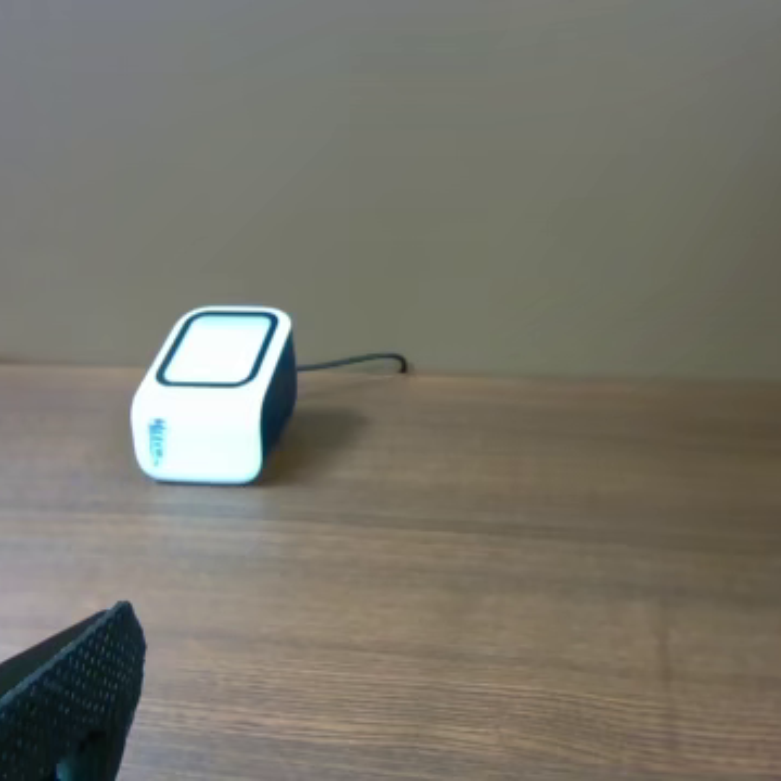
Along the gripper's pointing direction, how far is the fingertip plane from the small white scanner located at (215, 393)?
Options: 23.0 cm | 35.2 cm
35.2 cm
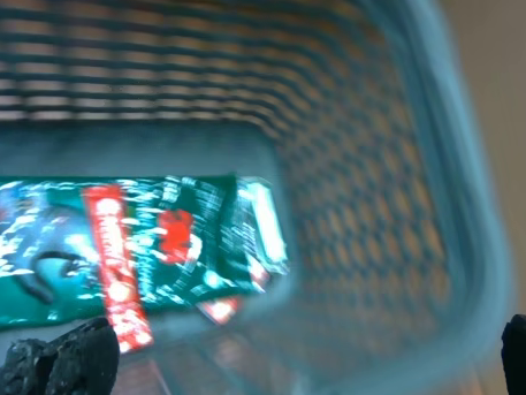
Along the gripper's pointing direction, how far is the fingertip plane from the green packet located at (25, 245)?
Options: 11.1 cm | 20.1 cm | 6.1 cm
20.1 cm
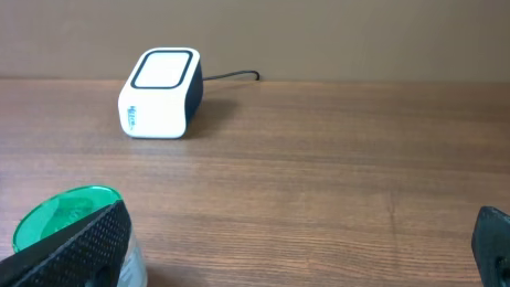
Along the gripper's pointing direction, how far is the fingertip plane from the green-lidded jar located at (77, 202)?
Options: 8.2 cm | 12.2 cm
12.2 cm
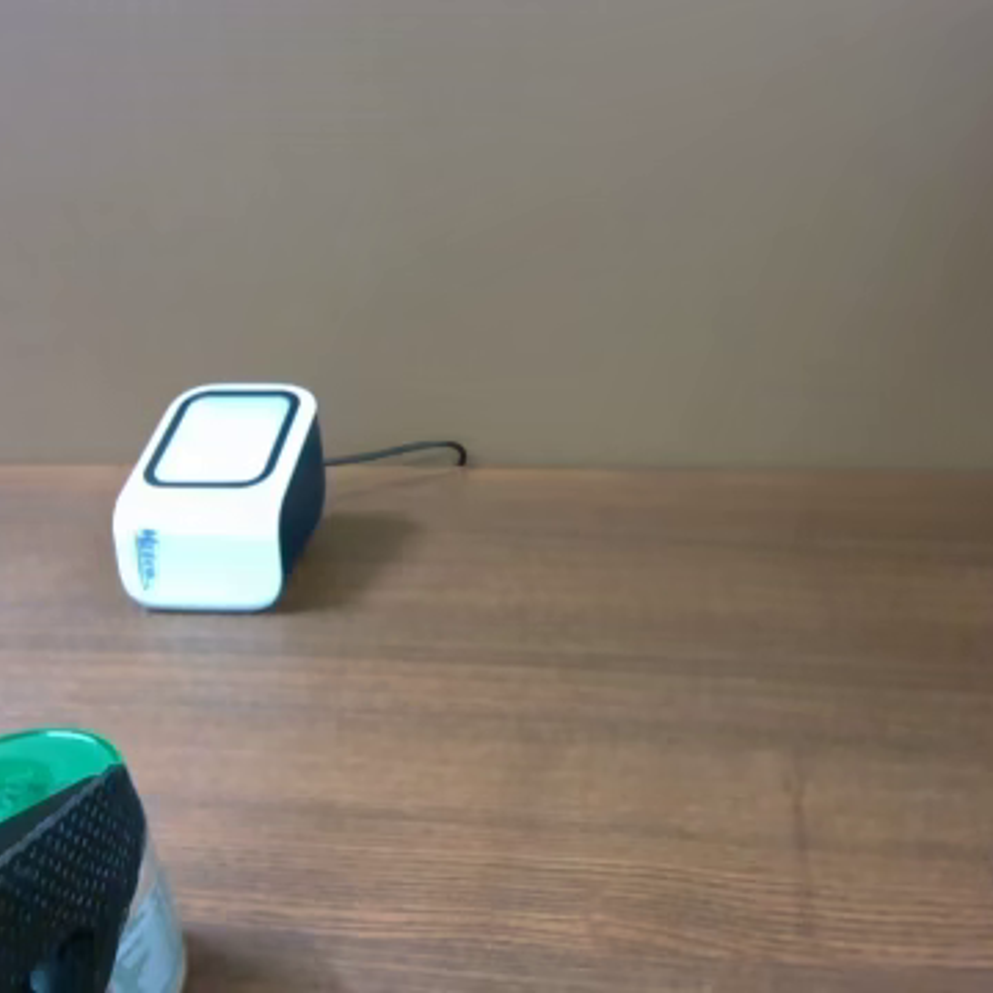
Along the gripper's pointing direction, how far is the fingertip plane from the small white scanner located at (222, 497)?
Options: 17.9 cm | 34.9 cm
34.9 cm
